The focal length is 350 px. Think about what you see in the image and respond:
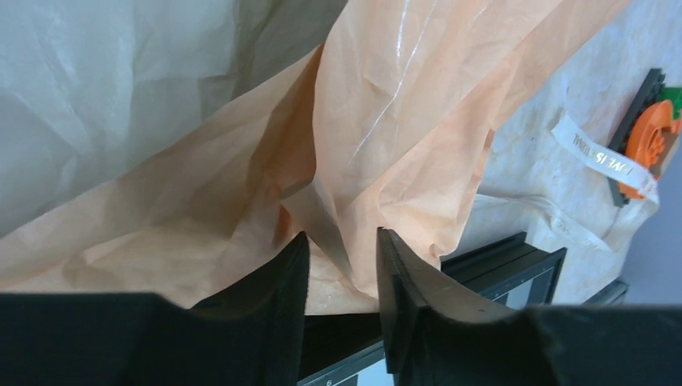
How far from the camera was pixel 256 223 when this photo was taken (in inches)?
5.23

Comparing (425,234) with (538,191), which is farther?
(538,191)

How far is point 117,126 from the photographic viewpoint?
118 millimetres

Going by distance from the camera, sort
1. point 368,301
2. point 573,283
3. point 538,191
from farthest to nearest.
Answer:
point 573,283 > point 538,191 > point 368,301

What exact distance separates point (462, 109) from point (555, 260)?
198 millimetres

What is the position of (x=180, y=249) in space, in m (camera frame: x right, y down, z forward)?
(-0.059, 0.020, 0.123)

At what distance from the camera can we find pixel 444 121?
172mm

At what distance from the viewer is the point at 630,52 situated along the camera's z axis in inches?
14.11

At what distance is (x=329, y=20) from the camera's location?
0.500ft

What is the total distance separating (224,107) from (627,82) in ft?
1.466

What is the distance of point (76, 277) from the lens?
0.106 meters

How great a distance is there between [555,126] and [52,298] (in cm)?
35.1

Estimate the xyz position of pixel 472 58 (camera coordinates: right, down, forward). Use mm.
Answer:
(57, -61, 157)

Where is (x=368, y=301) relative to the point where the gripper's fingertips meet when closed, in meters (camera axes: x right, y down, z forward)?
(0.012, 0.039, 0.038)

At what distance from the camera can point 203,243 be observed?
12.7 centimetres

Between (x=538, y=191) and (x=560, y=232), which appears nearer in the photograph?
(x=538, y=191)

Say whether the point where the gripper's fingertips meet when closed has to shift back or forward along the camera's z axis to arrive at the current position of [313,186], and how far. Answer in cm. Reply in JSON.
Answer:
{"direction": "back", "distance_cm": 2.6}

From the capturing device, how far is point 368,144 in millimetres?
146

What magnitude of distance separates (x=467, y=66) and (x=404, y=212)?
75 millimetres

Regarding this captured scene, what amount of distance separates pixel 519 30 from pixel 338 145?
0.112m

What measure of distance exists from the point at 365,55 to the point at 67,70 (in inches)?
3.89

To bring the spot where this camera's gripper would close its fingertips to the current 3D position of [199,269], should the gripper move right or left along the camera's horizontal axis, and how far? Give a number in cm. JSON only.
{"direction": "left", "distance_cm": 5.5}

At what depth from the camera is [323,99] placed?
0.127m

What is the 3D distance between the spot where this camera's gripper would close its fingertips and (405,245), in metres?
0.032

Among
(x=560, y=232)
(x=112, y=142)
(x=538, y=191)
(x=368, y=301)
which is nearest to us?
(x=112, y=142)

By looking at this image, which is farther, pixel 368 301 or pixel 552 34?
pixel 552 34

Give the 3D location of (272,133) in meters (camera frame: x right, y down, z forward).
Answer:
(-0.027, -0.022, 0.126)
